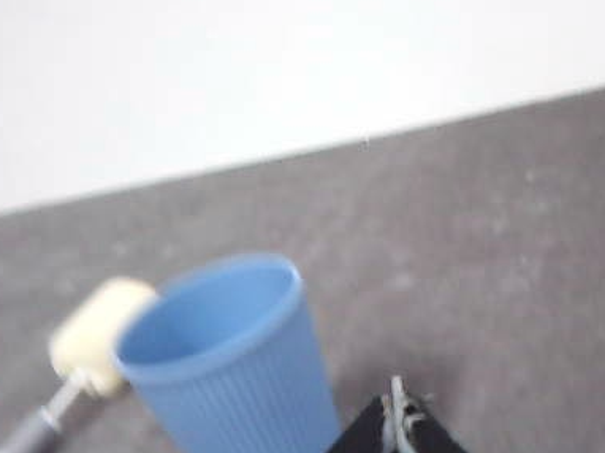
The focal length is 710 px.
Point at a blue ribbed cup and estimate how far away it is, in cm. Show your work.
Location: (222, 358)
Edges: (170, 433), (311, 323)
Size in pixels = √((311 − 170)² + (433 − 323)²) = 179 px
True size ≈ 7.1 cm
Distance = focal length × true size / size in pixels = 710 × 7.1 / 179 = 28.2 cm
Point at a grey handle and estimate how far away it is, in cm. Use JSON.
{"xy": [37, 436], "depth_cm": 43.0}
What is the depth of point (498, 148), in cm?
67.3
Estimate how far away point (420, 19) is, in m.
0.720
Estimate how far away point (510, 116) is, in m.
0.741
